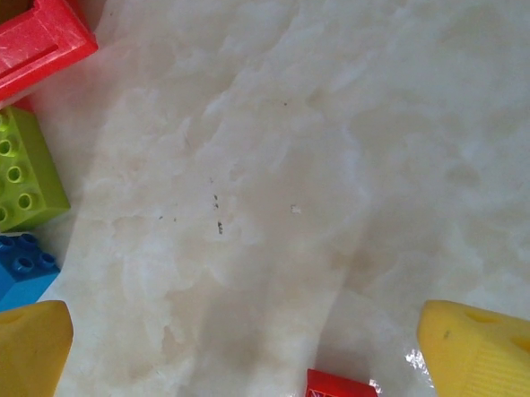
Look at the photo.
Prompt: my fingertips and the blue lego seen at 4,273, less than 0.3 m apart? Reply YES or NO.
Response: YES

Prompt: Tell me the up/down offset of the red lego seen at 47,38 relative to the end effector's line of sight in the wrist image. Measure in m.
Response: 0.063 m up

Prompt: Identify whether the red lego seen at 47,38 is left or right of the gripper in the image.
Response: Left

Prompt: What is the lateral distance, with direction, from the gripper tips to the yellow-green lego seen at 24,193 in m?
Response: 0.114 m left

